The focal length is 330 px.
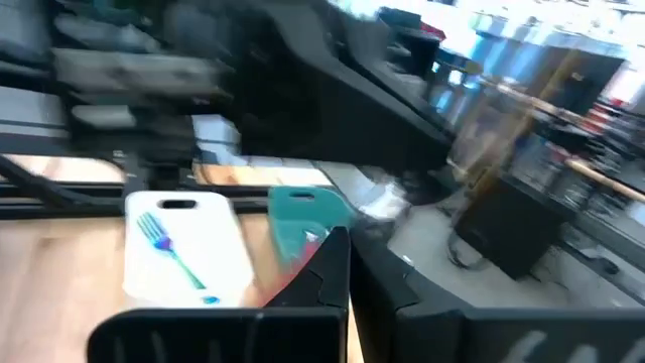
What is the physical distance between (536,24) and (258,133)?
4.346 m

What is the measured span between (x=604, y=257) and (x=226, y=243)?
289.4 cm

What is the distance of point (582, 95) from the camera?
2355 mm

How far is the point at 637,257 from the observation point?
1.975 meters

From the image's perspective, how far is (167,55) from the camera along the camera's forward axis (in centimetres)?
11.4

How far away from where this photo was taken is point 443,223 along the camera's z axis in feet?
8.737

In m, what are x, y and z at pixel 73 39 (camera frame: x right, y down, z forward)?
(-0.074, -0.043, 0.097)

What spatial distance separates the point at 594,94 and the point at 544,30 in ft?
4.687

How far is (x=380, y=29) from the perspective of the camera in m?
0.147

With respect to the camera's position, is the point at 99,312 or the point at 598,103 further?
the point at 598,103

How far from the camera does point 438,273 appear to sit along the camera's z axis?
2069 mm

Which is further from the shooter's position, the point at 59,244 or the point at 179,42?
the point at 59,244

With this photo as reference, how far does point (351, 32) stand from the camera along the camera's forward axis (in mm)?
131

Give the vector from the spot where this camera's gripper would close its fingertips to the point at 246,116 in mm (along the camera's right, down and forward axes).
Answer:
(-39, -44, 16)

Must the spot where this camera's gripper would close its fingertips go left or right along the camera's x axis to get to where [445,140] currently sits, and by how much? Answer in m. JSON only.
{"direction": "right", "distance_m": 0.028}

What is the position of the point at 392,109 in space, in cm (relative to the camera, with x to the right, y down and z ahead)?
(2.3, -2.3, 10.3)

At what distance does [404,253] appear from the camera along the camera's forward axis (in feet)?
7.047

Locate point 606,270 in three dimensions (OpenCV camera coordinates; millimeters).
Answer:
(2011, 611, 2269)

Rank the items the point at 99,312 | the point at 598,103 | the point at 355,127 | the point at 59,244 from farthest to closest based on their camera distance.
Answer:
1. the point at 598,103
2. the point at 59,244
3. the point at 99,312
4. the point at 355,127

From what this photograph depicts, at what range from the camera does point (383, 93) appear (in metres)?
0.109

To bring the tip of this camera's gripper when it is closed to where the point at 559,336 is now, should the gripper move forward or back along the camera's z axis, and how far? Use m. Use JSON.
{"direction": "back", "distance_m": 0.076}

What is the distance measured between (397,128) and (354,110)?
0.016 meters

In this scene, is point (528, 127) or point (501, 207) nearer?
point (501, 207)

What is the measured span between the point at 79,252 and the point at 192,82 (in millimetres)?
459

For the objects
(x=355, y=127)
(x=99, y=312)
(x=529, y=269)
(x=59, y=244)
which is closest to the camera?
(x=355, y=127)

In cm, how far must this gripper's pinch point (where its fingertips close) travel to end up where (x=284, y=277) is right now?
43.6

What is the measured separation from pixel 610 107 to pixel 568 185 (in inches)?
31.60
